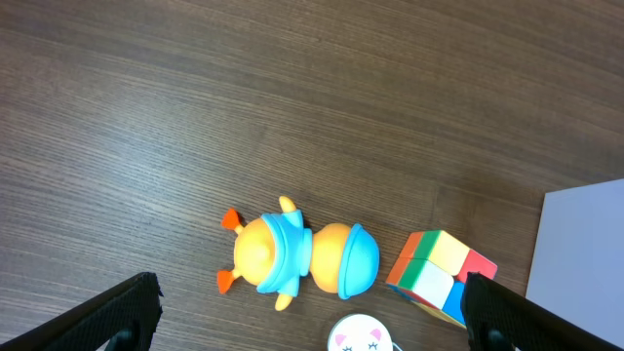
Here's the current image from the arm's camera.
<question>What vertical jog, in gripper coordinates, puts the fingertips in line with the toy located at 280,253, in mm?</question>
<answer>The up/down move of the end effector in its own frame that lines it up with the toy located at 280,253 is 66 mm down.</answer>
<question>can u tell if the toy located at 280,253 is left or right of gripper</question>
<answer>I'd say left.</answer>
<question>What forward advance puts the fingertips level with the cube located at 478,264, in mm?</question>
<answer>Something like 103 mm.</answer>
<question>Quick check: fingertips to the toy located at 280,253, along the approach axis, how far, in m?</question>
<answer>0.095 m from the fingertips.</answer>
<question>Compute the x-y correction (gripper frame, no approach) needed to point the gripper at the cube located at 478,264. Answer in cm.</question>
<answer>The gripper should go 11.9 cm to the right and 8.3 cm down.</answer>
